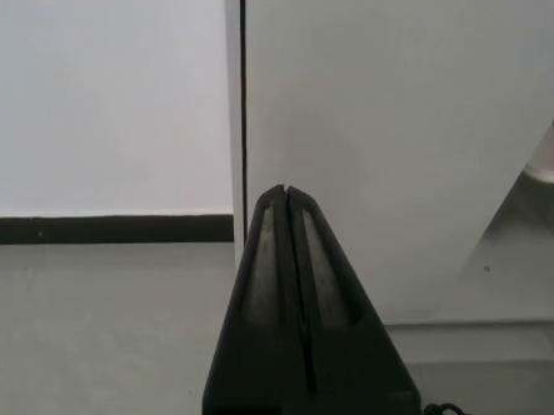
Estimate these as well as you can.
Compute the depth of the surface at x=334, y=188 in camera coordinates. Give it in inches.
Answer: 13.7 inches
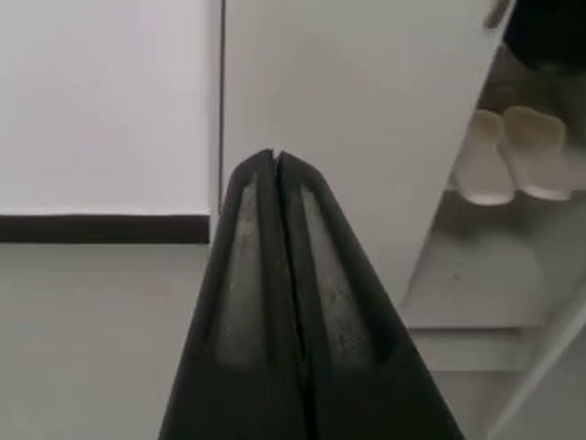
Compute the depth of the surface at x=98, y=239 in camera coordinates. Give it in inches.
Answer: 42.7 inches
